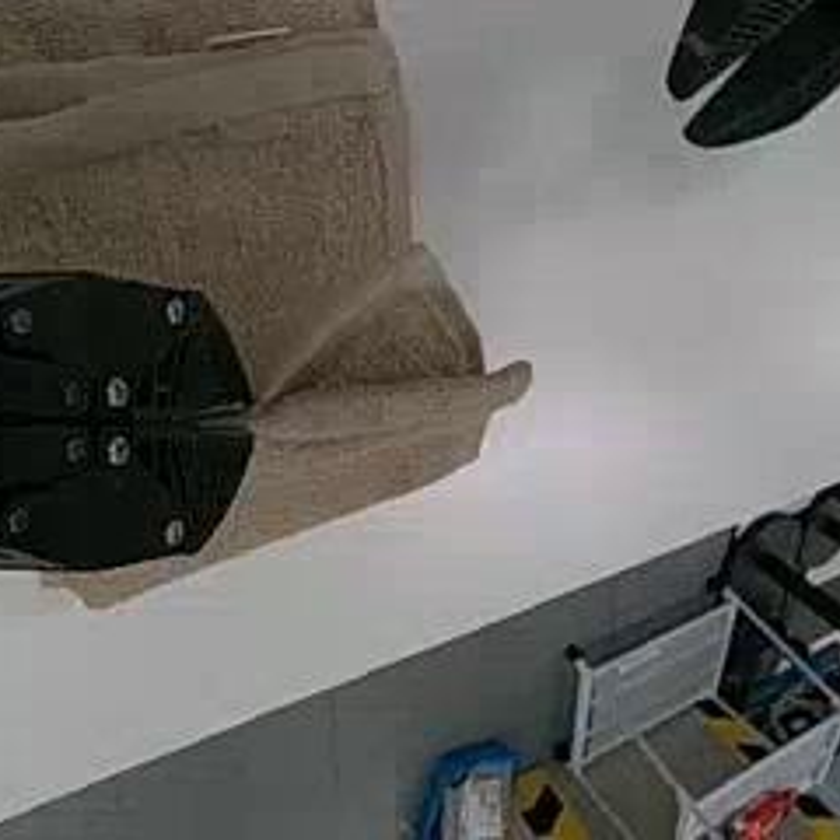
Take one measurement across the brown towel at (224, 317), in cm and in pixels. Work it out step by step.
Physical size ≈ 20.3 cm
Edges: (114, 58), (312, 522)
Size in the image = √((312 - 114)² + (522 - 58)²) = 504 px
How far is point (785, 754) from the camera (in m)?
1.803
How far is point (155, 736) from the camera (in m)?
0.391
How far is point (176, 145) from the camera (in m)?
0.266
